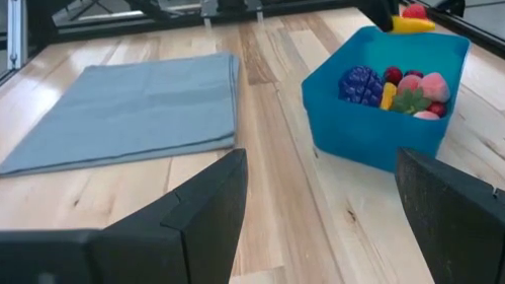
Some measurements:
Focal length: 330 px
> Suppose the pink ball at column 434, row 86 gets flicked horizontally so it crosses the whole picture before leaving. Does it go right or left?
left
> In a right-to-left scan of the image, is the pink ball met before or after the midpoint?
before
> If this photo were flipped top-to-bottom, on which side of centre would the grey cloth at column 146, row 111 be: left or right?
left
